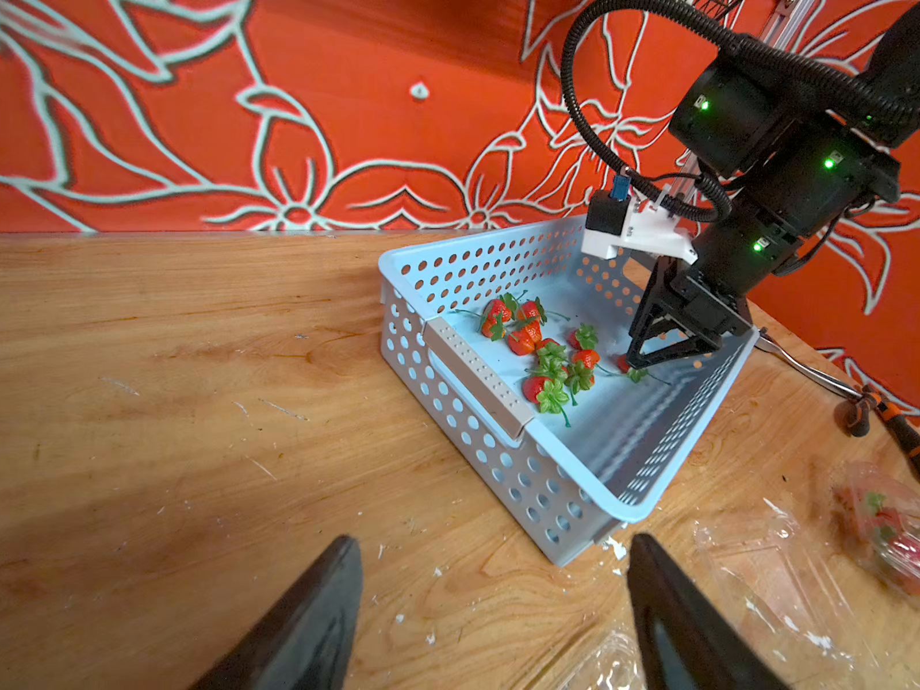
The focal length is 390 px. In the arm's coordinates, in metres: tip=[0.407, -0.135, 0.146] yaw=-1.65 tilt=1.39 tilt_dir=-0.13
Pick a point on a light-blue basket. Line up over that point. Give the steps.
Light-blue basket: at (578, 480)
Going straight down, the gripper lands: below the picture
Error right in the picture ≈ 0.055 m
Error up in the picture ≈ 0.060 m
Picture right, in the arm's axes = (cos(yaw), sin(yaw)) = (cos(-1.65), sin(-1.65)) = (-0.079, -0.997)
Picture up, in the arm's axes = (-sin(yaw), cos(yaw)) = (0.997, -0.079)
Move = error right × picture right + error up × picture up = 0.055 × (-0.079, -0.997) + 0.060 × (0.997, -0.079) = (0.055, -0.060) m
Target = tip + move = (0.407, -0.135) + (0.055, -0.060) = (0.462, -0.195) m
Distance to move = √(0.055² + (-0.060)²) = 0.081 m
Lined up already (within 0.02 m)? 0.081 ≥ 0.02, so no
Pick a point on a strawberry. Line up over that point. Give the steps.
Strawberry: at (582, 338)
Going straight down, the gripper lands: below the picture
Error right in the picture ≈ 0.121 m
Error up in the picture ≈ 0.252 m
Picture right, in the arm's axes = (cos(yaw), sin(yaw)) = (cos(-1.65), sin(-1.65)) = (-0.079, -0.997)
Picture up, in the arm's axes = (-sin(yaw), cos(yaw)) = (0.997, -0.079)
Move = error right × picture right + error up × picture up = 0.121 × (-0.079, -0.997) + 0.252 × (0.997, -0.079) = (0.242, -0.141) m
Target = tip + move = (0.407, -0.135) + (0.242, -0.141) = (0.649, -0.276) m
Distance to move = √(0.242² + (-0.141)²) = 0.280 m
Lined up already (within 0.02 m)? 0.280 ≥ 0.02, so no
